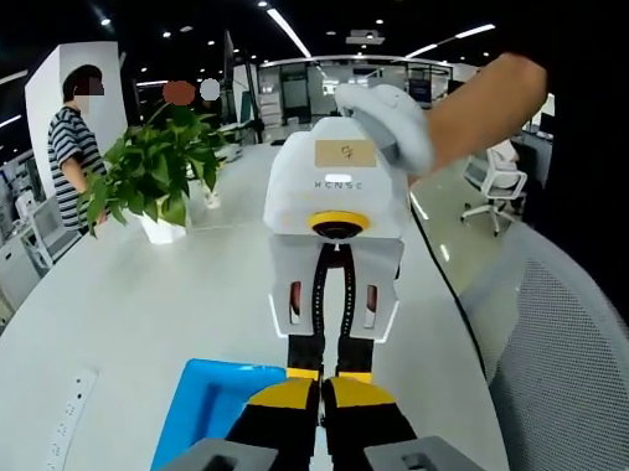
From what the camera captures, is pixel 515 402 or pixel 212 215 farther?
pixel 212 215

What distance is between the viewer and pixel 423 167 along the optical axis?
0.117 m

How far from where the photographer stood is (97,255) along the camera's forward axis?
0.602 metres

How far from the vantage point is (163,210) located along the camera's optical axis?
508 mm

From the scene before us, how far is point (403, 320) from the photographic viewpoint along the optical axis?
0.345m

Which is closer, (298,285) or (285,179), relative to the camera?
(285,179)

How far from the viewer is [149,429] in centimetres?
20.9

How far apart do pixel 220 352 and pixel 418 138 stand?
0.347 m

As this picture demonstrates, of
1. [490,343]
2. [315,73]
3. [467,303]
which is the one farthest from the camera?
[315,73]

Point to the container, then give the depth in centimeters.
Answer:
(209, 408), 24.3 centimeters

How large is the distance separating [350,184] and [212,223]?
636 mm

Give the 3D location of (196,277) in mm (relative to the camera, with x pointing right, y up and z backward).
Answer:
(-233, -78, -475)

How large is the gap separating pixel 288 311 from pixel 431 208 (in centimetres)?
242.3

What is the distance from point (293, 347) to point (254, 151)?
1.430m

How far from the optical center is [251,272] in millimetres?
473

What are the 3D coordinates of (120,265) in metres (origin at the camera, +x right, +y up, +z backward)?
(-0.501, -0.065, -0.540)

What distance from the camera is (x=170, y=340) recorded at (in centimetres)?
34.0

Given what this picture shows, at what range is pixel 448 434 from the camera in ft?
0.630
